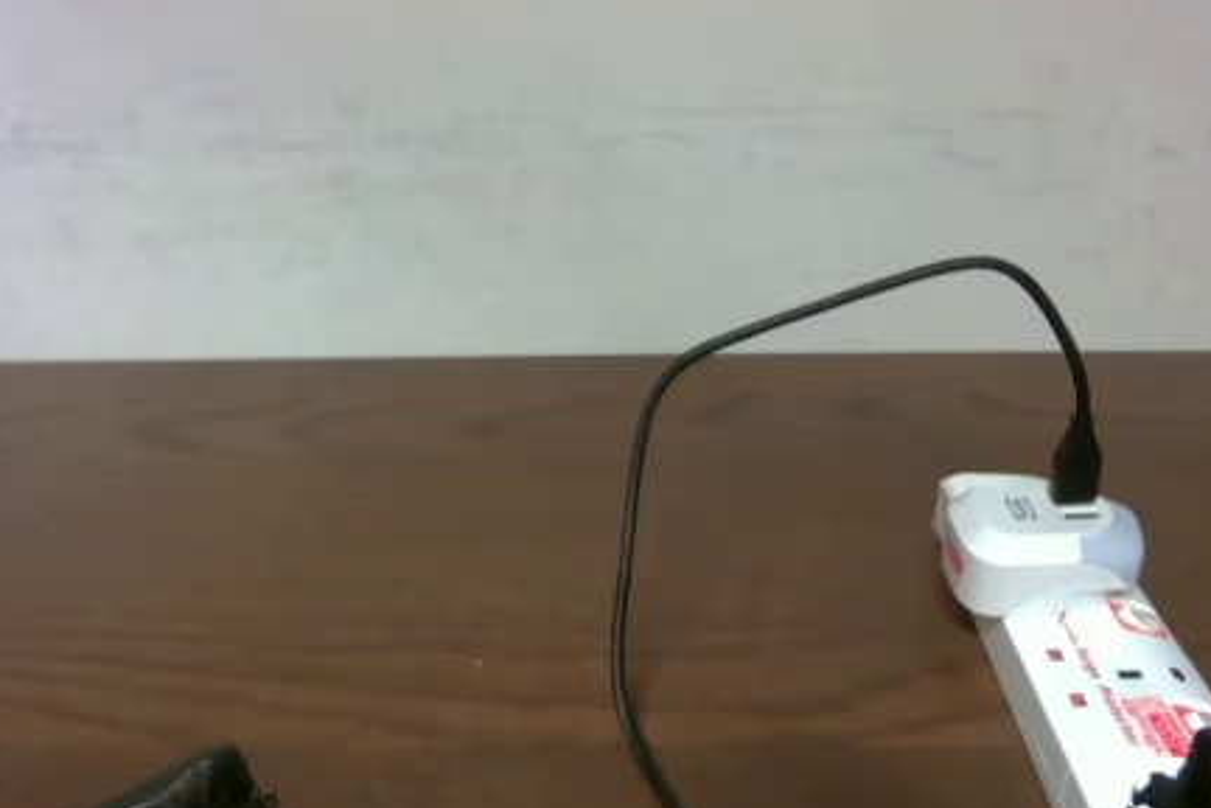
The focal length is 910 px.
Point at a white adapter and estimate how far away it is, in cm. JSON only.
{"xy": [1114, 705], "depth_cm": 29.5}
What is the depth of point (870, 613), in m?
0.370
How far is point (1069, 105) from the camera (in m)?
0.538
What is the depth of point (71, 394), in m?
0.583
